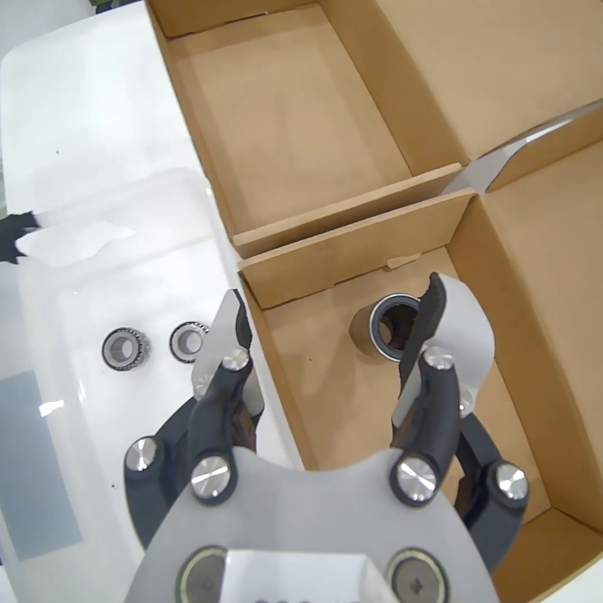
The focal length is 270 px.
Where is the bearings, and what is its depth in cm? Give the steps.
Location: (123, 349)
Opposite edges: (102, 349), (149, 349)
Size in pixels = 149 - 102 = 47 px
Physical size ≈ 3.9 cm
Depth = focal length × physical size / size in pixels = 270 × 3.9 / 47 = 22.4 cm
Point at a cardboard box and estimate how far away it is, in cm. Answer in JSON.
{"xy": [569, 257], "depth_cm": 19.7}
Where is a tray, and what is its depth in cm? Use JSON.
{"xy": [113, 200], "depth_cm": 18.2}
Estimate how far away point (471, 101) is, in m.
0.236
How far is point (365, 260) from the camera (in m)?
0.250
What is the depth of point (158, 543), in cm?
4.8
